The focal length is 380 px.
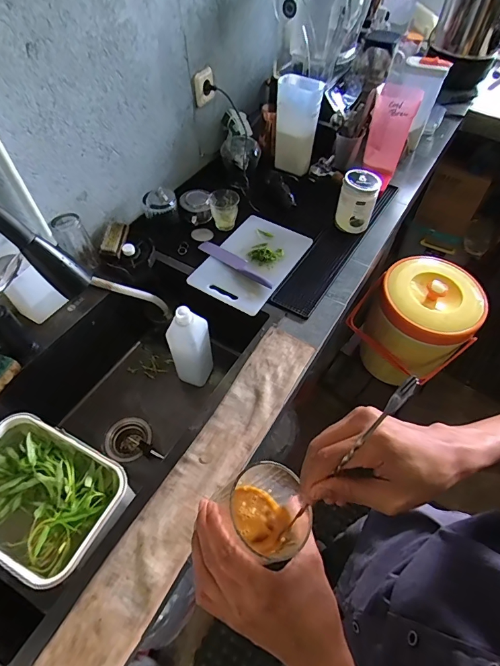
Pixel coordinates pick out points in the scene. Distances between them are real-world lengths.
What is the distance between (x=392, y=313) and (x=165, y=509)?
2.551 feet

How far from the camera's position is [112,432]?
2.876 ft

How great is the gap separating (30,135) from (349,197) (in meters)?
0.683

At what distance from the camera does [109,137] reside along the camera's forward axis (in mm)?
838

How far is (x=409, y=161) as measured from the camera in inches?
48.73

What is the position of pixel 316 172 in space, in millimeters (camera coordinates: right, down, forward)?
(196, -476, 1113)

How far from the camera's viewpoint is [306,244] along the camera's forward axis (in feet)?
3.179

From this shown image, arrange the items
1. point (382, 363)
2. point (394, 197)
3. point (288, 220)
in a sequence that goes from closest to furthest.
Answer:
point (288, 220), point (394, 197), point (382, 363)

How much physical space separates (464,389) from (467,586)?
5.225 feet

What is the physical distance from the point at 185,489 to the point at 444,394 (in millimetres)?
1489

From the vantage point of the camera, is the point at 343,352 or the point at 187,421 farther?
the point at 343,352

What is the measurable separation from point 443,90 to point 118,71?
1.202 metres

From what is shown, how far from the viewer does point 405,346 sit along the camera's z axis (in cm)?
110.3

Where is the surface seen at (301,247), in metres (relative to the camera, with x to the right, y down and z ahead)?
(0.131, -0.218, 0.959)

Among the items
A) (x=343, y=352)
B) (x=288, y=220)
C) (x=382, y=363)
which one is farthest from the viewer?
(x=343, y=352)

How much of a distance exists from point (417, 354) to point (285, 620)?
36.72 inches

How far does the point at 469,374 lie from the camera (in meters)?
2.054

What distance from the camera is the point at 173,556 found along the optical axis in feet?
1.836

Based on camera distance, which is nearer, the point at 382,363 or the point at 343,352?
the point at 382,363

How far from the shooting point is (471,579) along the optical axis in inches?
13.53

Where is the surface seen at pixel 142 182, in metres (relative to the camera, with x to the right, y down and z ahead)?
(-0.275, -0.386, 0.970)

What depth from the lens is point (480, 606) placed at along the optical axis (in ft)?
1.061

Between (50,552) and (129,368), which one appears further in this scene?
(129,368)
